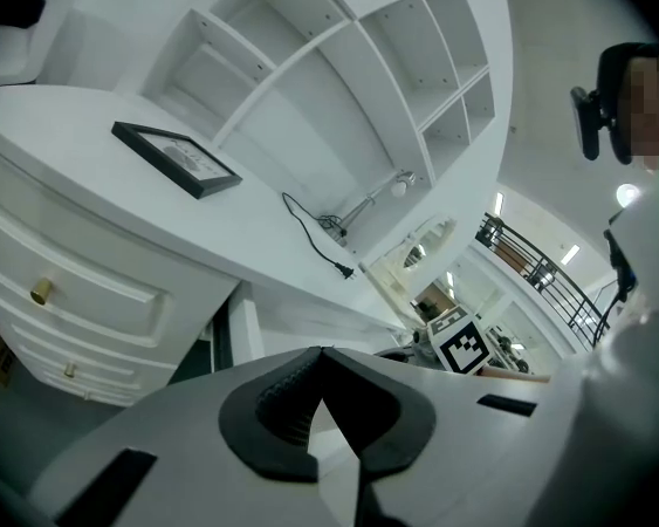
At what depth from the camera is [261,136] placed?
51.8cm

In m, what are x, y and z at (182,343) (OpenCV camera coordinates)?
(-0.195, 0.109, 0.180)

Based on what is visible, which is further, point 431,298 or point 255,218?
point 431,298

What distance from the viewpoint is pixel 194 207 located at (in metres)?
0.147

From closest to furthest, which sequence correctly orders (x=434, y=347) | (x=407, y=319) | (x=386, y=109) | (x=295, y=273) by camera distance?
1. (x=434, y=347)
2. (x=295, y=273)
3. (x=386, y=109)
4. (x=407, y=319)

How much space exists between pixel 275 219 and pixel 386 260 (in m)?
1.118

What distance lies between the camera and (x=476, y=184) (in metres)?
1.247

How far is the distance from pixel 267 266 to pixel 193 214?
3.64 inches

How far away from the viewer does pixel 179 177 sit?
0.144 m

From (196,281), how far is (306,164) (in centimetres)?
66.7

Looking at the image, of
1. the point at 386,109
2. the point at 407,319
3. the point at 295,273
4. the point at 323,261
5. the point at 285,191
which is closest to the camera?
the point at 295,273

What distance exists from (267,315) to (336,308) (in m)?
0.134

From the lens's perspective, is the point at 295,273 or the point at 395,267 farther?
the point at 395,267

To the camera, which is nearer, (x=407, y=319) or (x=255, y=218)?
(x=255, y=218)

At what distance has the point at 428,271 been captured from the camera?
6.013 ft

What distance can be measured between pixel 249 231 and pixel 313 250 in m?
0.191

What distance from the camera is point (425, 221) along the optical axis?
125.3 cm

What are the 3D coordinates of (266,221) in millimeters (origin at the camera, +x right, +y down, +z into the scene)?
(-110, -73, 291)

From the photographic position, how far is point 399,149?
2.158ft

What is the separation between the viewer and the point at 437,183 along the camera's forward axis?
70.0cm

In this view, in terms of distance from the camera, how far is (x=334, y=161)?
69.4 centimetres

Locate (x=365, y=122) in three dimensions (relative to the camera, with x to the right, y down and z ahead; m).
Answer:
(0.163, -0.603, 0.630)

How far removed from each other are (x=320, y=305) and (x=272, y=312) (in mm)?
131
